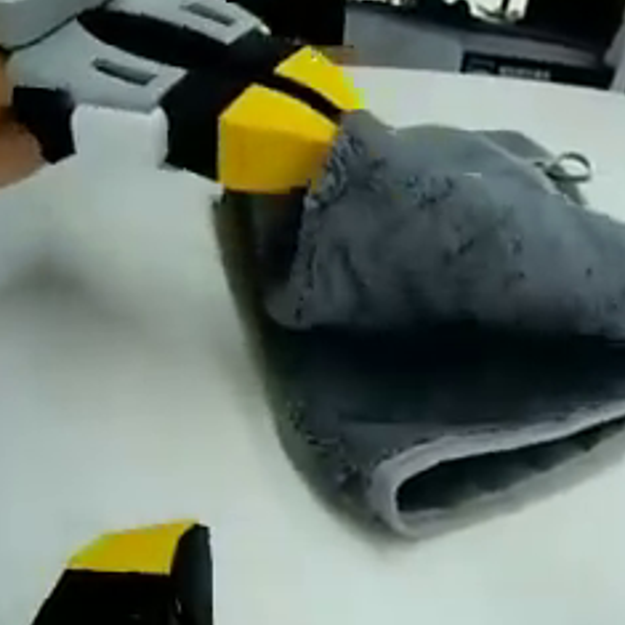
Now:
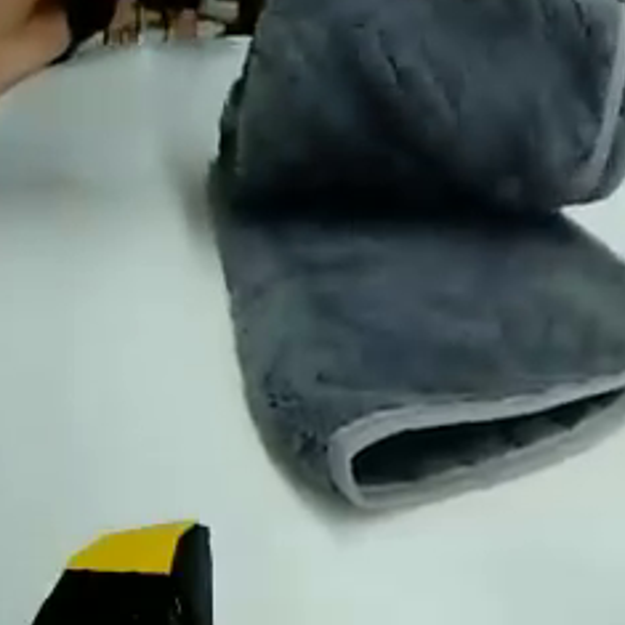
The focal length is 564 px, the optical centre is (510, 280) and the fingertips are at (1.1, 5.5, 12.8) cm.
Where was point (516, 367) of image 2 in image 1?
[537, 397]
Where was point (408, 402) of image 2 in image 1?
[441, 435]
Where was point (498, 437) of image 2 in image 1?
[523, 463]
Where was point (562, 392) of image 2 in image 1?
[580, 418]
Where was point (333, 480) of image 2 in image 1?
[377, 510]
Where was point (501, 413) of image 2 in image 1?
[525, 441]
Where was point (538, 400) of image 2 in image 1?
[558, 427]
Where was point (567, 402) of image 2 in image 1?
[585, 428]
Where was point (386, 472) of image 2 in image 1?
[425, 501]
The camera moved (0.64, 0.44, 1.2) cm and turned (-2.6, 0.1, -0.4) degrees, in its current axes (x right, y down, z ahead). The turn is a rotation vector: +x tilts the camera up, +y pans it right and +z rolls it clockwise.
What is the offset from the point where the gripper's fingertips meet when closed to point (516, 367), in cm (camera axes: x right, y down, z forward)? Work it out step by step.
Match in image 1: (537, 397)
Lens distortion: small
Corrected for the turn = (537, 397) rotated by (2.6, -0.1, 0.4) degrees = (535, 371)
Disparity in x = 535 − 516 = 19 px
Pixels from centre = 535 − 510 = 25 px
Depth = (focal length × move right − pixels from centre × move ahead) / disparity = (564 × 0.64 − 25 × 1.2) / 19 = (360.96 − 30) / 19 = 330.96 / 19 = 17.4 cm
Right of the camera = (x − centre x) × depth / focal length = (516 − 510) × 17.4 / 564 = 0.2 cm
Down from the camera = (y − centre y) × depth / focal length = (367 − 280) × 17.4 / 564 = 2.7 cm
From the fingertips = (right, down, depth) − fingertips = (0.2, 2.7, 17.4) − (1.1, 5.5, 12.8) = (-0.9, -2.8, 4.6) cm
Between the fingers? no
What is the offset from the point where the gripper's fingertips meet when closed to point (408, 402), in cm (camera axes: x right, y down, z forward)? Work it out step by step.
Match in image 1: (441, 435)
Lens distortion: small
Corrected for the turn = (441, 435) rotated by (2.6, -0.1, 0.4) degrees = (440, 407)
Disparity in x = 440 − 408 = 32 px
Pixels from centre = 440 − 510 = -70 px
Depth = (focal length × move right − pixels from centre × move ahead) / disparity = (564 × 0.64 − (-70) × 1.2) / 32 = (360.96 − (-84)) / 32 = 444.96 / 32 = 13.9 cm
Right of the camera = (x − centre x) × depth / focal length = (408 − 510) × 13.9 / 564 = -2.5 cm
Down from the camera = (y − centre y) × depth / focal length = (402 − 280) × 13.9 / 564 = 3.0 cm
From the fingertips = (right, down, depth) − fingertips = (-2.5, 3.0, 13.9) − (1.1, 5.5, 12.8) = (-3.6, -2.5, 1.1) cm
Between the fingers? no
